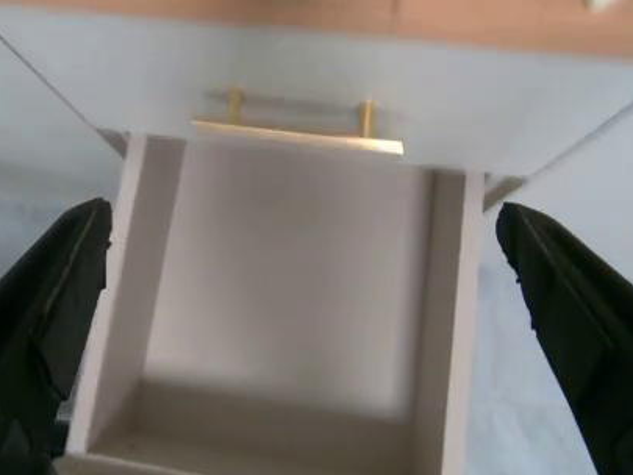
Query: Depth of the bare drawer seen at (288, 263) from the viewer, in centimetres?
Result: 64.0 cm
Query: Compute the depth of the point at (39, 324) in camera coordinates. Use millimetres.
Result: 83 mm
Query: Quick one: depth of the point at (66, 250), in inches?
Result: 3.8 in
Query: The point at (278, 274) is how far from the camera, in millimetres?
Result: 637 mm
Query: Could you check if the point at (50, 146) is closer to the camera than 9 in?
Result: nope
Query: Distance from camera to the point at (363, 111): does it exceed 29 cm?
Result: yep
